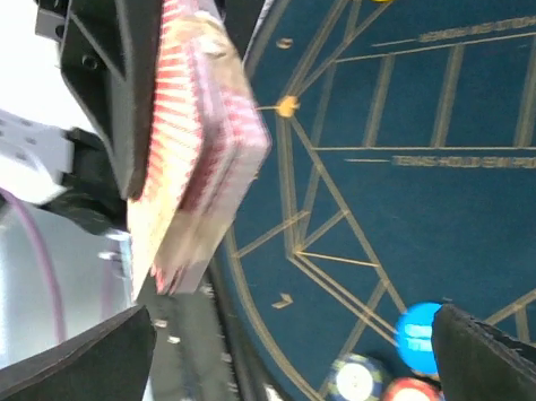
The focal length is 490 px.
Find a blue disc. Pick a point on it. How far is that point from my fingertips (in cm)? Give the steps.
Where the fingertips would meet: pixel (291, 315), depth ~ 14.9 cm
Blue disc: pixel (414, 325), depth ~ 35.3 cm
Ahead = object depth - fingertip depth = 35.3 - 14.9 = 20.4 cm
Right of the fingertips ~ 8.8 cm
Down from the fingertips ~ 3.3 cm
Distance = sqrt(ahead**2 + right**2 + down**2) = sqrt(20.4**2 + 8.8**2 + 3.3**2) = 22.5 cm
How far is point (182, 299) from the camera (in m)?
0.53
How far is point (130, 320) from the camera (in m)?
0.13
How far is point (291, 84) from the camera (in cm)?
49.5
